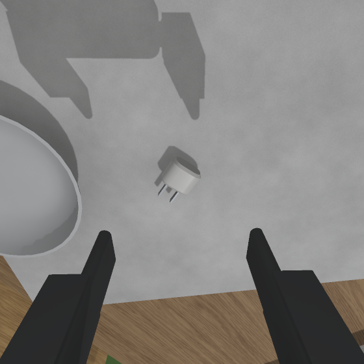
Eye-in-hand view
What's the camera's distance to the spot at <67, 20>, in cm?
17.2
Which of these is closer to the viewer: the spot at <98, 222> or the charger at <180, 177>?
charger at <180, 177>
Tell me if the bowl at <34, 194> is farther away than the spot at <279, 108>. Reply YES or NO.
YES
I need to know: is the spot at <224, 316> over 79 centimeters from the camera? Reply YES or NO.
NO
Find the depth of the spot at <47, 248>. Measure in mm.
228
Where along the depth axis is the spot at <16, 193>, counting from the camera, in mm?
232
